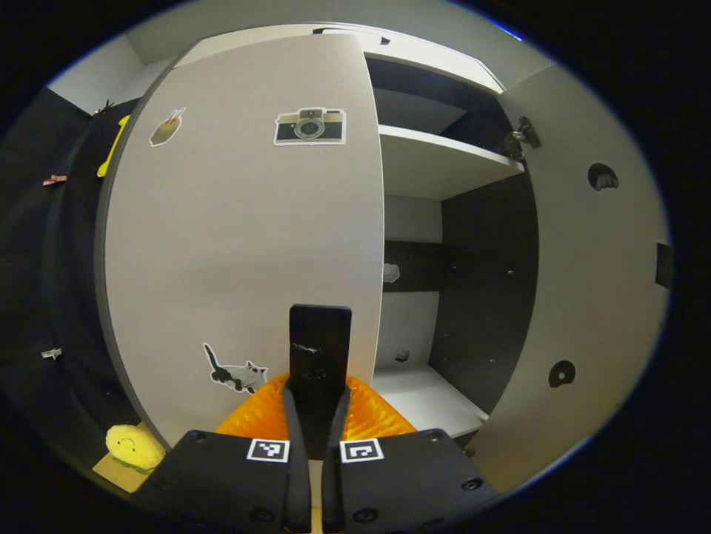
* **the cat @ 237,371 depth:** 6.1 in
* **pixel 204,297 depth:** 5.8 in
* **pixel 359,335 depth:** 6.5 in
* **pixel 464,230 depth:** 16.8 in
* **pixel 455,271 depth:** 18.2 in
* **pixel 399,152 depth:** 10.4 in
